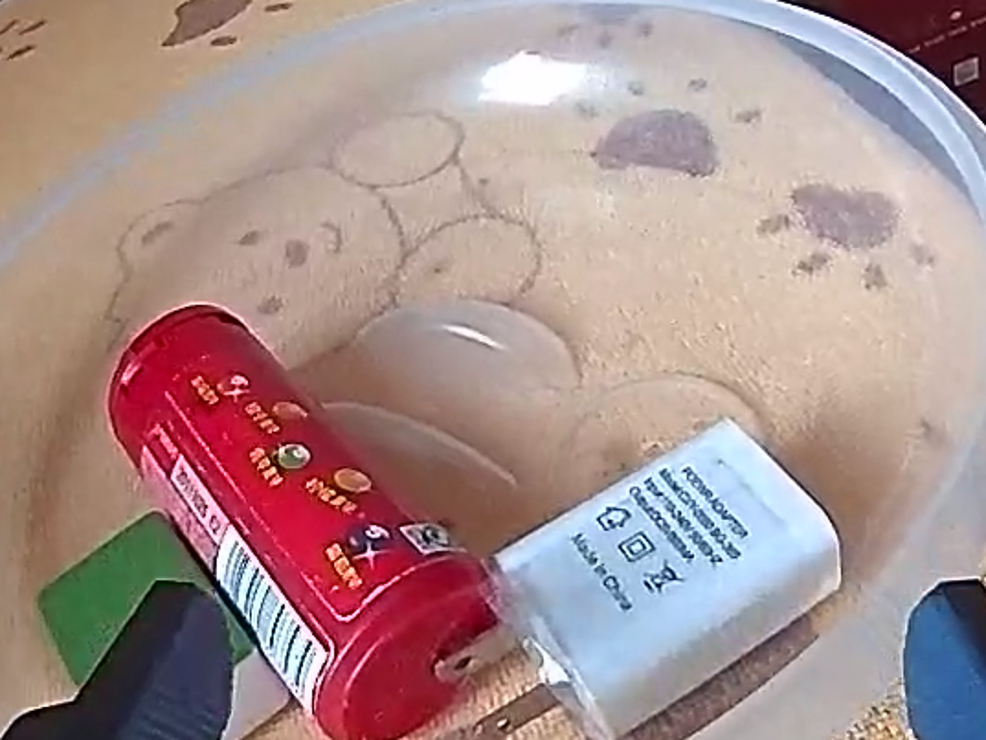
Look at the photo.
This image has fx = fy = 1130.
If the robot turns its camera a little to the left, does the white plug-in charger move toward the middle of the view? no
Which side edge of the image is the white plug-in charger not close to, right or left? left
